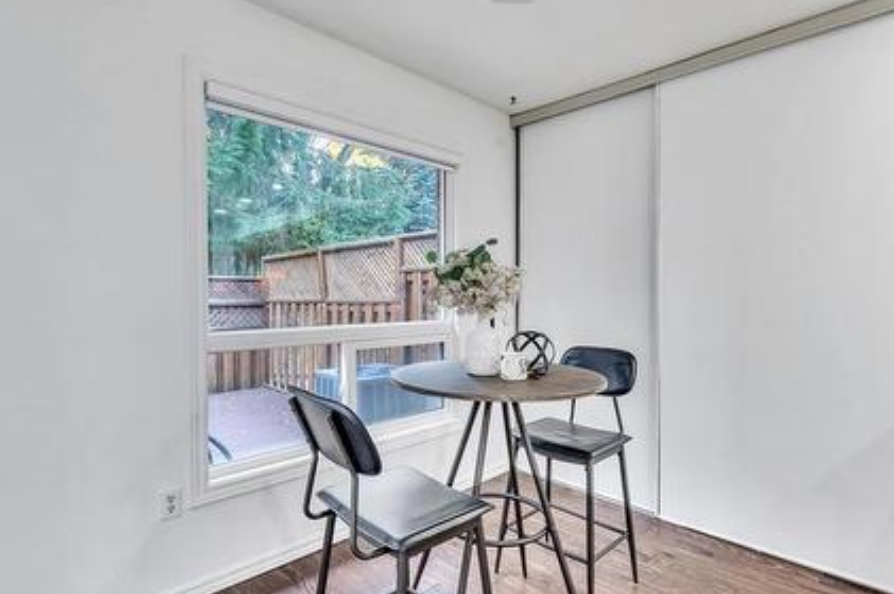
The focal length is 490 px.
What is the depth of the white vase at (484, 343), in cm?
178.6
